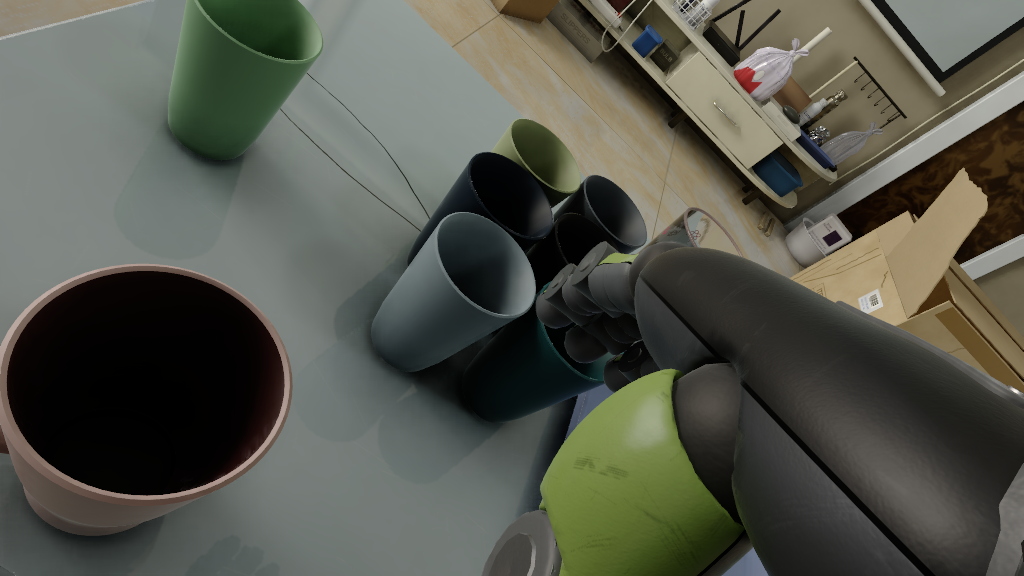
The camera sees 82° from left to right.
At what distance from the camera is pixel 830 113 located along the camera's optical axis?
7.909 feet

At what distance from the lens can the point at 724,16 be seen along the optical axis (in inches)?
87.42

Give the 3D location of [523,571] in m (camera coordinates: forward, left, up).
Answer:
(0.096, -0.002, -0.046)

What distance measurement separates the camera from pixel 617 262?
0.158 metres

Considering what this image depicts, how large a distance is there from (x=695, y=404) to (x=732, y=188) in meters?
2.661

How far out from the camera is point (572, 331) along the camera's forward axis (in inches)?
8.41

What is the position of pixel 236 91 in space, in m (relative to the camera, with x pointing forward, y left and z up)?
(0.328, 0.154, 0.110)

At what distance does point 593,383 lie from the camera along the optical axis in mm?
345

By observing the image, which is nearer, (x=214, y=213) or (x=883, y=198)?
(x=214, y=213)

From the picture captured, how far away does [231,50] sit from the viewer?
30.6cm

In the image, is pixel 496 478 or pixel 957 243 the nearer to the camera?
pixel 496 478

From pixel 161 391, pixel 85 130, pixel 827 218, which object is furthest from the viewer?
pixel 827 218

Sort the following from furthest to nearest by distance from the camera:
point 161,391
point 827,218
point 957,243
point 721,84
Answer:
point 827,218
point 721,84
point 957,243
point 161,391

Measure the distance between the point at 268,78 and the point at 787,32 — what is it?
2471 millimetres

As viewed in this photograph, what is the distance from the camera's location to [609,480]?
0.284 ft

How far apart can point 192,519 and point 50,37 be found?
11.73 inches

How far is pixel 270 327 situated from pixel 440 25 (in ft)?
5.249

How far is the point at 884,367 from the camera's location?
0.232 ft

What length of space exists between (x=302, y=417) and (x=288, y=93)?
0.625ft

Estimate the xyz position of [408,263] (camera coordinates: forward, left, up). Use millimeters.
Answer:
(435, 77, 18)

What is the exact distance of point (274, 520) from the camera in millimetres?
291

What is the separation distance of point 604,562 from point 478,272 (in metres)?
0.303

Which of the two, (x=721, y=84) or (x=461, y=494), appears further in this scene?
(x=721, y=84)
